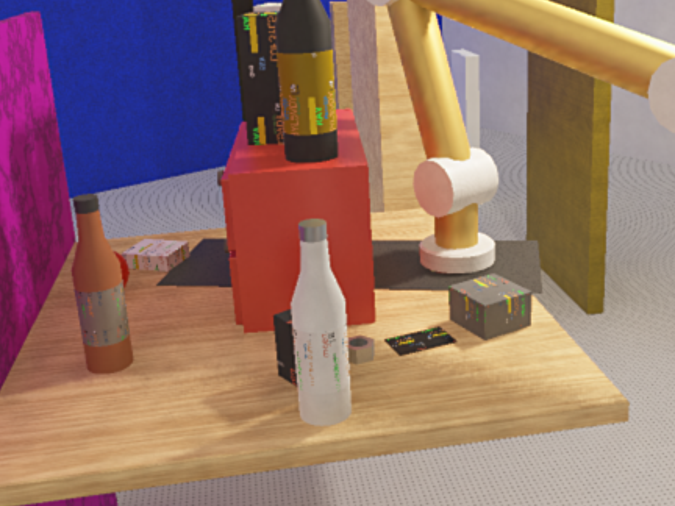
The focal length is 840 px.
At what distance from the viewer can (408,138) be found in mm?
2397

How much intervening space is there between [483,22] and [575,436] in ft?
3.832

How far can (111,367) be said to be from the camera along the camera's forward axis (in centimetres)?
111.2

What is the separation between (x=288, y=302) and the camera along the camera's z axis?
1.188 m

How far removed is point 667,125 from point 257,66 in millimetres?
582

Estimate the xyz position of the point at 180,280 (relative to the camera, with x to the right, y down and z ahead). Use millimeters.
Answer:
(-258, 44, 1403)

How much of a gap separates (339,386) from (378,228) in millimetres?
672

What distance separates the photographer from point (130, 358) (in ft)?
3.713

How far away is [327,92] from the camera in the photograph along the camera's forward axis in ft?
3.713

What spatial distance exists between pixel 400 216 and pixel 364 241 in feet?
1.655

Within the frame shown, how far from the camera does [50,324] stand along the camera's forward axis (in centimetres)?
127.4

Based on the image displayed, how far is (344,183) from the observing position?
1131 millimetres

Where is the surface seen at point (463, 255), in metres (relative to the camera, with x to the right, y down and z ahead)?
(0.201, 0.003, 1.338)

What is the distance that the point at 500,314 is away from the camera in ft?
3.712

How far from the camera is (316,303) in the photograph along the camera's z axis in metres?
0.915

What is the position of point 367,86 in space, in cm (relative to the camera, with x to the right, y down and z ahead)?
(9.3, -50.5, 252.4)
